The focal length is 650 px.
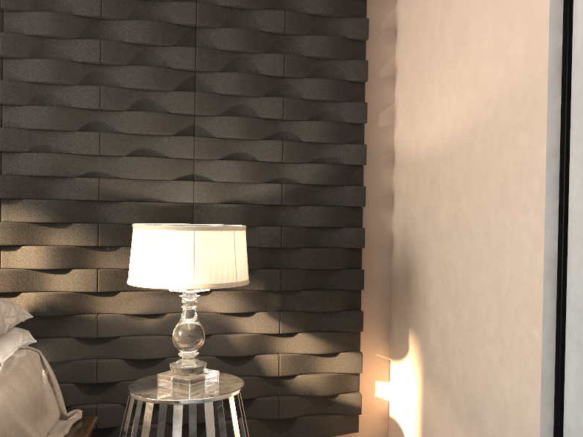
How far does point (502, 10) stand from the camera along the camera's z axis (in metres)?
2.01

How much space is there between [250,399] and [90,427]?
0.70 metres

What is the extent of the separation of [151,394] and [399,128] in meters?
1.63

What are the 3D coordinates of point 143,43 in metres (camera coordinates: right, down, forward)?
(-0.65, -0.77, 2.94)

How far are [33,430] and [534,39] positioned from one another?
84.3 inches

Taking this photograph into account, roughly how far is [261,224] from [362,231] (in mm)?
479

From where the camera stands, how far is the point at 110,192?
9.54 ft

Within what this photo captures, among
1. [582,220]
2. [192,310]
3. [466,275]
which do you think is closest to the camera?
[582,220]

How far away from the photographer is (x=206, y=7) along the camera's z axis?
2.96 metres

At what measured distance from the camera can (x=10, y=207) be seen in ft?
9.45

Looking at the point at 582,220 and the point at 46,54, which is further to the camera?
the point at 46,54

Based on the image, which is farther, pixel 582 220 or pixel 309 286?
pixel 309 286

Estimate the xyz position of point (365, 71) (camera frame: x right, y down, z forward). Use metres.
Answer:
(0.35, -0.70, 3.07)

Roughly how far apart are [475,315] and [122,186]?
163cm

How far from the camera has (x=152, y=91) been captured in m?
2.96

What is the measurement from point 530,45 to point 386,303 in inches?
65.4

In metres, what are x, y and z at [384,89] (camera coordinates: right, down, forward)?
(0.46, -0.64, 3.18)

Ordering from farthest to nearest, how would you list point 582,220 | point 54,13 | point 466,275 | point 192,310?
point 54,13, point 192,310, point 466,275, point 582,220

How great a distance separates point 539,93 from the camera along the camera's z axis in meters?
1.76

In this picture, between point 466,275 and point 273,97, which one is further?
point 273,97

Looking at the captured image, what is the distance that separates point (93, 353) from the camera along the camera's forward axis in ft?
9.64

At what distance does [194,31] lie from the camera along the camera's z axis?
9.83 feet

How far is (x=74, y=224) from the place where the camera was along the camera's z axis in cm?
290
